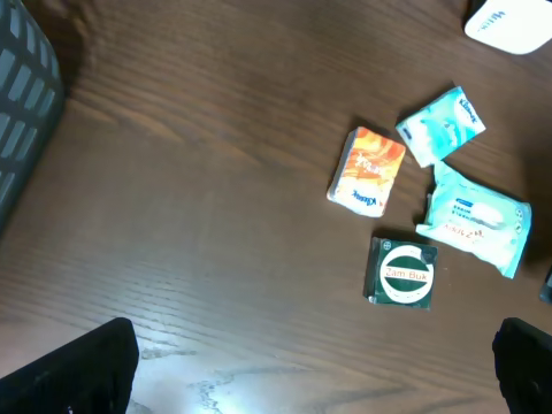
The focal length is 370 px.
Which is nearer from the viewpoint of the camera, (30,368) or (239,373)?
(30,368)

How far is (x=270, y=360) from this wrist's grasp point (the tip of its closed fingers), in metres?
0.285

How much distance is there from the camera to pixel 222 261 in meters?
0.353

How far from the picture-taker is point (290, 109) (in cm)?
36.5

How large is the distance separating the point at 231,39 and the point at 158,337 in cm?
28.4

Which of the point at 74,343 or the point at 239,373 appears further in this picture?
the point at 239,373

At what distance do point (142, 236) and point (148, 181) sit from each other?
0.163ft

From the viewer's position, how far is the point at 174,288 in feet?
1.140

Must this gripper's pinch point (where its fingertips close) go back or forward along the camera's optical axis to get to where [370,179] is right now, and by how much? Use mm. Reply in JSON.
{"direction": "forward", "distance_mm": 250}

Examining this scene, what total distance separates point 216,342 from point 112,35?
0.293m

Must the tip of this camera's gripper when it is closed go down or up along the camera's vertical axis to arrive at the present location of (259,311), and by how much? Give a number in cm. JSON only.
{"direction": "down", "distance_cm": 6.5}

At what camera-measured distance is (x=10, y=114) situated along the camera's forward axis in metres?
0.259

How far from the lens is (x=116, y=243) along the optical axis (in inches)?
13.49

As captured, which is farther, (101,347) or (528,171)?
(528,171)

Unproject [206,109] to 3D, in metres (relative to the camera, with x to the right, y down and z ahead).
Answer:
(-0.064, -0.090, 0.355)

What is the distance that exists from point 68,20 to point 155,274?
0.236 m

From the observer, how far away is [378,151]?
345 mm

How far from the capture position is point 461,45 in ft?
1.281

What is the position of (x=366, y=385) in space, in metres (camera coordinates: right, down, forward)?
(0.091, 0.180, 0.367)

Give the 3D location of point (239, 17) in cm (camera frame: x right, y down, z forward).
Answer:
(-3.4, -18.1, 36.2)

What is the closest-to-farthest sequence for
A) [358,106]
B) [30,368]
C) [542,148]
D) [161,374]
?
[30,368] < [161,374] < [358,106] < [542,148]

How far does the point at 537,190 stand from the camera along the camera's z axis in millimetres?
398

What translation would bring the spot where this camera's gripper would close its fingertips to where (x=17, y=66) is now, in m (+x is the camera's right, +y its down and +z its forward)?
(-0.166, -0.120, 0.149)

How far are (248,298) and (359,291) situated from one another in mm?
110

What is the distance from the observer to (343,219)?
0.368 meters

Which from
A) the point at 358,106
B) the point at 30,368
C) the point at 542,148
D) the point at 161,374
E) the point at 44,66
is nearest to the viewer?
the point at 30,368

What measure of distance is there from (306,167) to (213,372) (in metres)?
0.211
